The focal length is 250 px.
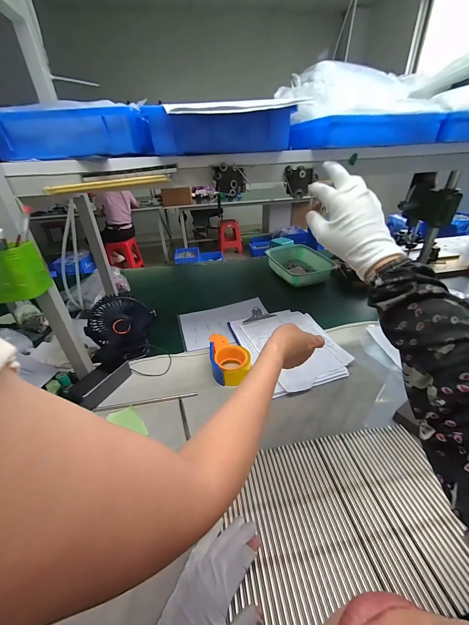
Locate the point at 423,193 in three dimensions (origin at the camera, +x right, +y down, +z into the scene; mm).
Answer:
(771, -486, 1026)

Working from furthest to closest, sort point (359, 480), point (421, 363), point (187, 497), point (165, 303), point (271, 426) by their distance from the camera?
point (165, 303) → point (271, 426) → point (359, 480) → point (421, 363) → point (187, 497)

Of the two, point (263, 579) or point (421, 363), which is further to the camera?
point (263, 579)

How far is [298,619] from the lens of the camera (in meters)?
0.293

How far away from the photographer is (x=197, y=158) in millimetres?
423

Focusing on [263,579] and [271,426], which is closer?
[263,579]

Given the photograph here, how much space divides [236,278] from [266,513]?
1200 millimetres

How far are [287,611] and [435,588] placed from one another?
18.4 centimetres

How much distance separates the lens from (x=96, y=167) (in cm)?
42.0

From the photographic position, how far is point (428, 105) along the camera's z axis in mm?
429

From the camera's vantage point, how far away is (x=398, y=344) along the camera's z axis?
0.275m

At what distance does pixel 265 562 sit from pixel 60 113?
0.708 m

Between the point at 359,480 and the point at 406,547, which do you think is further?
the point at 359,480

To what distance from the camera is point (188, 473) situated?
0.553ft

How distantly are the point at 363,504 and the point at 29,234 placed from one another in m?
0.702

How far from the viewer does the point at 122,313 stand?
65.5 cm

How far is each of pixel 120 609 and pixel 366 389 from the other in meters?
0.551

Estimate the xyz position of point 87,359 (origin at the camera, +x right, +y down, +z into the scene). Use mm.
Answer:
(-347, 111, 593)

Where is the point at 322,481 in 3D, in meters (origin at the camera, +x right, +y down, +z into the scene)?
(0.146, 0.280, 0.417)

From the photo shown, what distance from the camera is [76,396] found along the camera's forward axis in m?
0.542

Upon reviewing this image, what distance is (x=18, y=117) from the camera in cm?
39.1

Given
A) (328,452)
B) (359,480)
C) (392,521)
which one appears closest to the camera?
(392,521)

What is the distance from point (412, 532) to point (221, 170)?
62.2 cm
